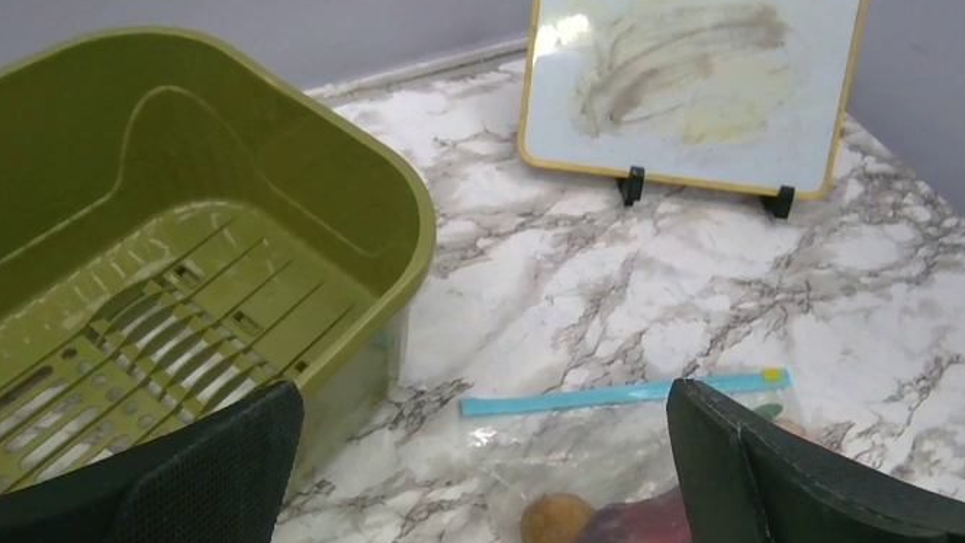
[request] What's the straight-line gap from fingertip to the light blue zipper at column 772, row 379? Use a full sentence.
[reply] The distance from the fingertips to the light blue zipper at column 772, row 379 is 16.6 inches.
